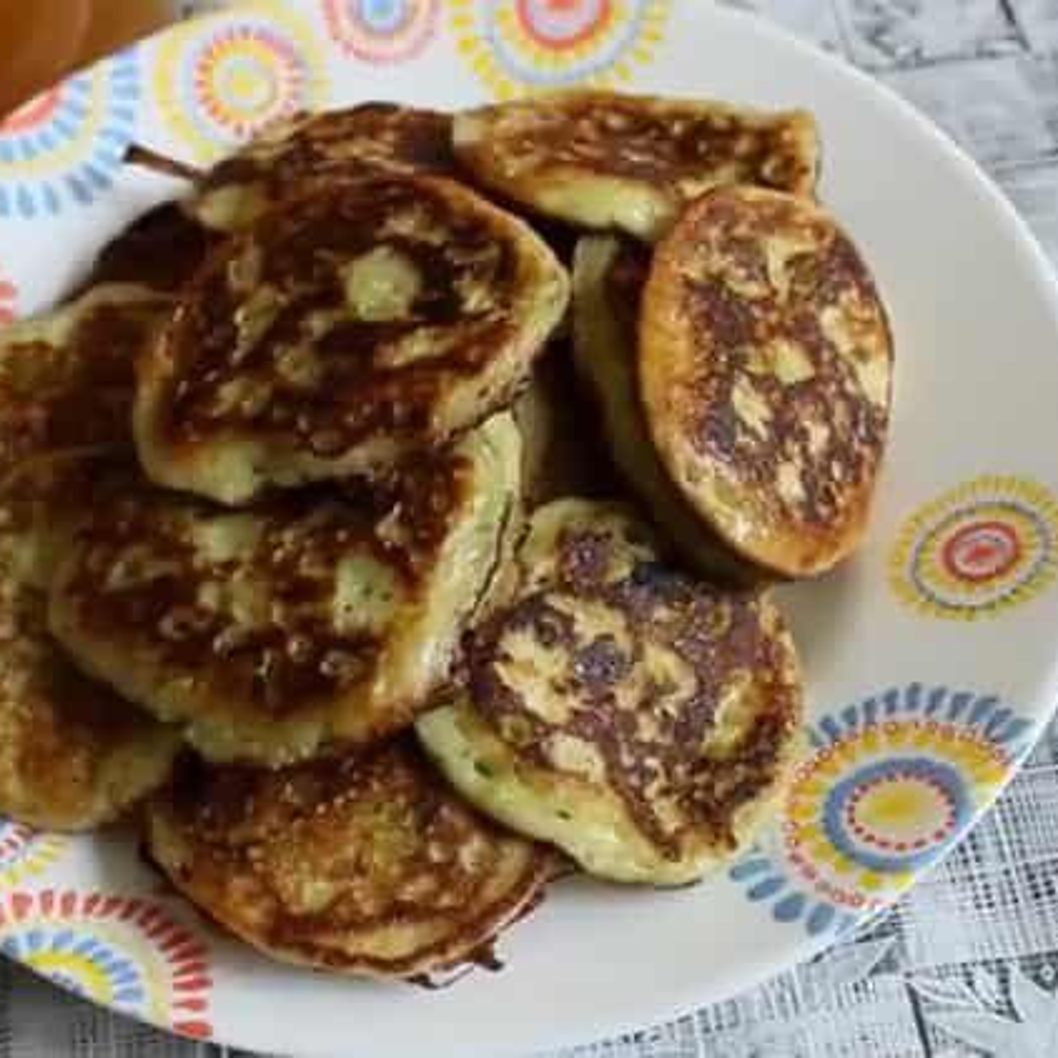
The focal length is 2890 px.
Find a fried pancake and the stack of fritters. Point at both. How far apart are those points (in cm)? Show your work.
Fried pancake: at (287, 602), depth ≈ 51.1 cm
Stack of fritters: at (409, 520), depth ≈ 50.7 cm
Gap across the image ≈ 2.6 cm
Depth gap = 51.1 − 50.7 = 0.4 cm
Total distance = √(gap across the image² + depth gap²) = √(2.6² + 0.4²) = 2.6 cm
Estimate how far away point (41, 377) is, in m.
0.57
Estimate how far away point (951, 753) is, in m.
0.52
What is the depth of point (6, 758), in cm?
53.1
